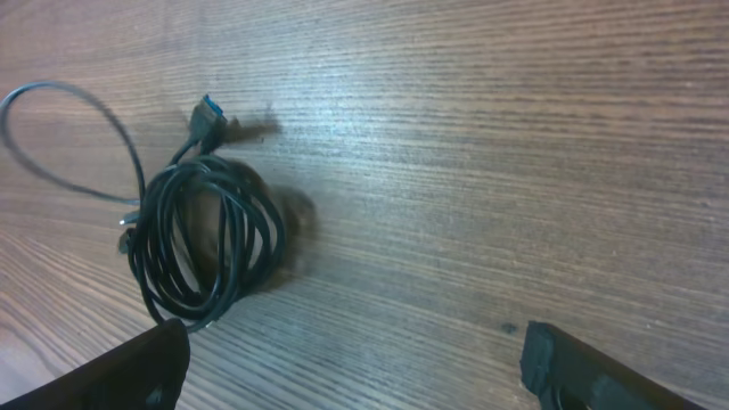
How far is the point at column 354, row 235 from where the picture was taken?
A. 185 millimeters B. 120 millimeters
A. 185 millimeters

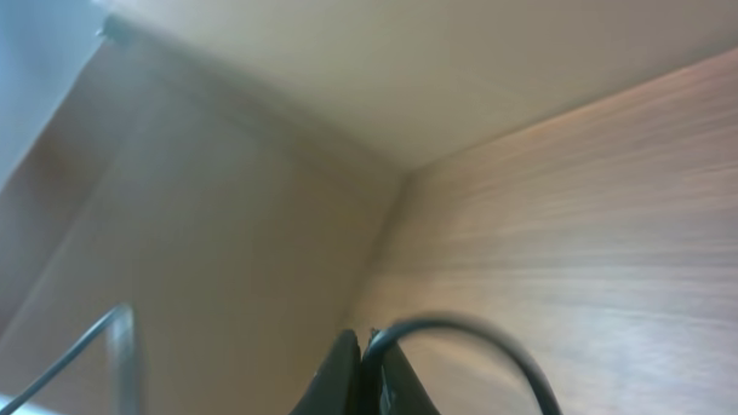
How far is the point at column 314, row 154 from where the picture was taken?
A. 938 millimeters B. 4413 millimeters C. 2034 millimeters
A. 938 millimeters

